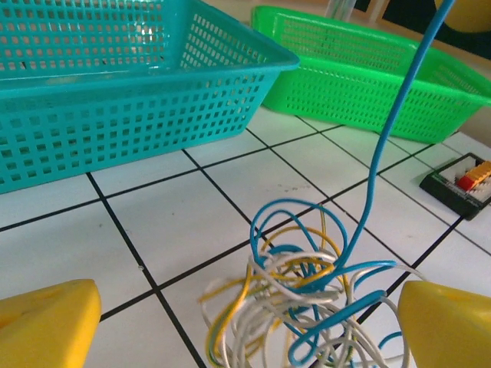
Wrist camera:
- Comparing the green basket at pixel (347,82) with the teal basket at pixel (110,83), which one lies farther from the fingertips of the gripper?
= green basket
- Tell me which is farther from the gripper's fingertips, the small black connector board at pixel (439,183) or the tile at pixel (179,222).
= small black connector board
